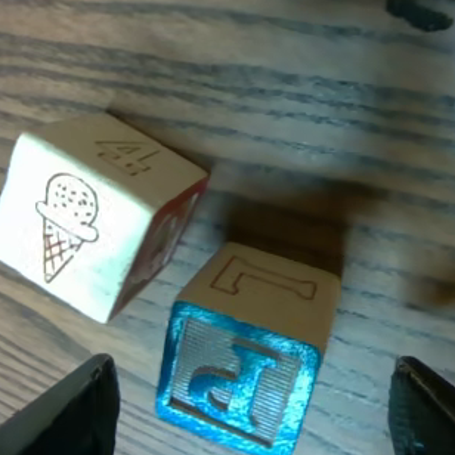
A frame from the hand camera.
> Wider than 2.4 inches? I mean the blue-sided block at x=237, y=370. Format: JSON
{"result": false}
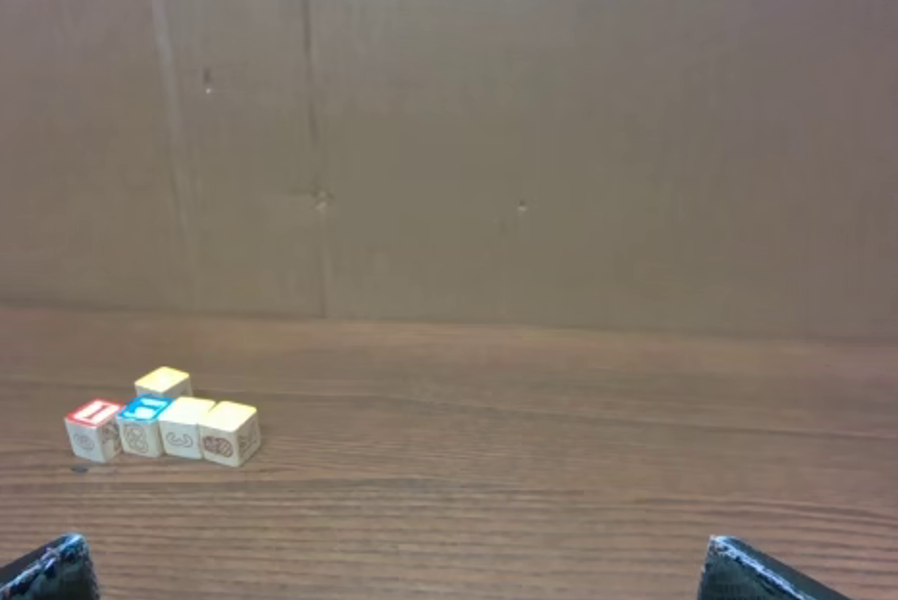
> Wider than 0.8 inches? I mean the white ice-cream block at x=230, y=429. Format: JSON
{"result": true}
